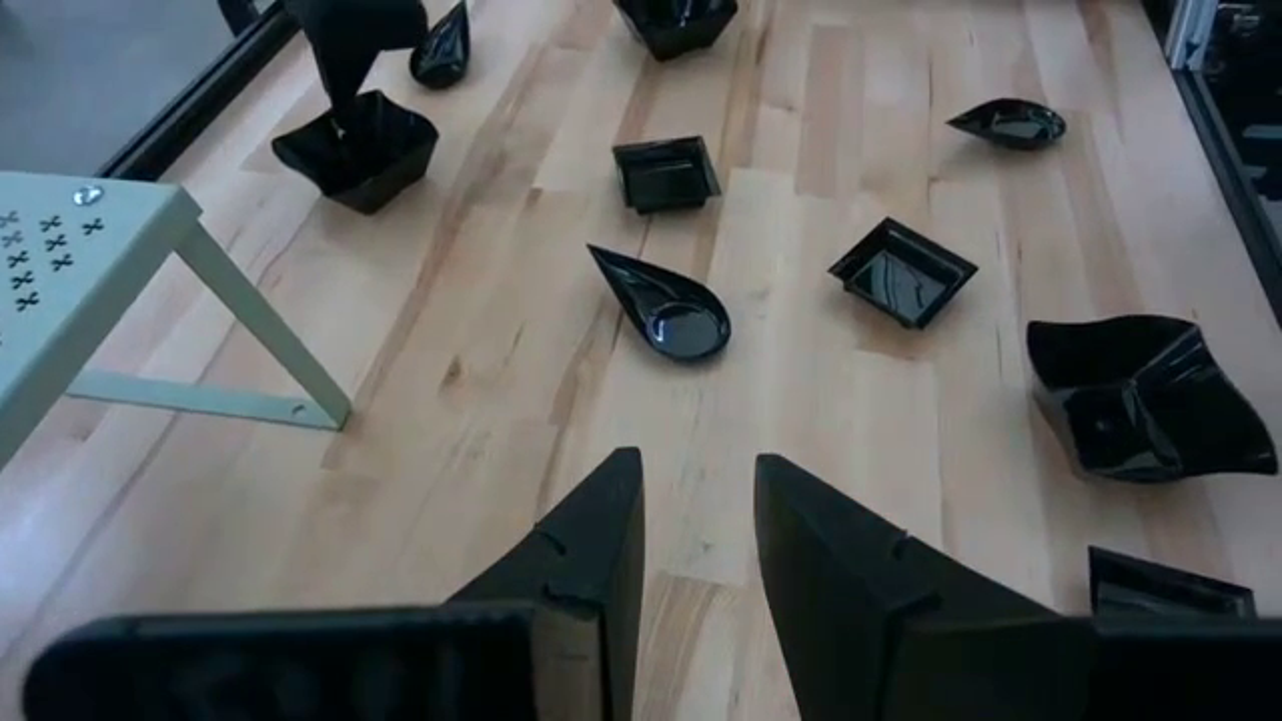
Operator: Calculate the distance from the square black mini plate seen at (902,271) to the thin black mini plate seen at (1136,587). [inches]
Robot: 7.5 in.
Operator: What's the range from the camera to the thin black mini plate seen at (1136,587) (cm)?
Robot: 27.1 cm.
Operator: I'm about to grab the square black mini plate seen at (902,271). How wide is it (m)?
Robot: 0.061 m.
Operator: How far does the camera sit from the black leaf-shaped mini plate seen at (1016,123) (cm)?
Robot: 44.3 cm.
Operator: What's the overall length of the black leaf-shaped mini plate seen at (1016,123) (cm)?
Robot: 5.9 cm.
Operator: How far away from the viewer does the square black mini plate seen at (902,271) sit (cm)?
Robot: 37.6 cm.
